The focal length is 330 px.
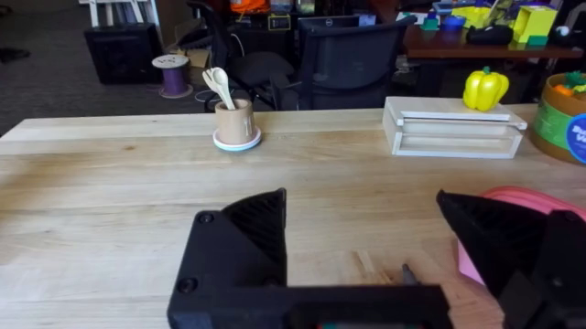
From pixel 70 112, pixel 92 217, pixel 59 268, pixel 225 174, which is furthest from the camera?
pixel 70 112

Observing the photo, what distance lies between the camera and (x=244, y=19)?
2.066 m

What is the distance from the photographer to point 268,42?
1.956 metres

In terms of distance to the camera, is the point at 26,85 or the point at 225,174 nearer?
the point at 225,174

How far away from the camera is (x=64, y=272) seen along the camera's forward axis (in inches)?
13.36

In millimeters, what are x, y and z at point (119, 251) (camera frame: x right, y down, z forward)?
(-184, 90, 359)

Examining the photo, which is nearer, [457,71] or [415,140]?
[415,140]

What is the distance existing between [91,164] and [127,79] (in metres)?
2.656

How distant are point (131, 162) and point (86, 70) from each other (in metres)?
3.035

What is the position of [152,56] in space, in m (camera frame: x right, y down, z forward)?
(-1.113, -0.905, 2.693)

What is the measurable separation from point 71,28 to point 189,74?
2224 millimetres

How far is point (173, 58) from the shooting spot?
253.0 cm

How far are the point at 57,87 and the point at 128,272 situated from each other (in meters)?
2.997

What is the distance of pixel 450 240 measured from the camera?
14.32 inches

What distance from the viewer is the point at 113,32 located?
257.6 centimetres

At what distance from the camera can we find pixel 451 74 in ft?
8.158

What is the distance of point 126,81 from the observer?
277.6cm
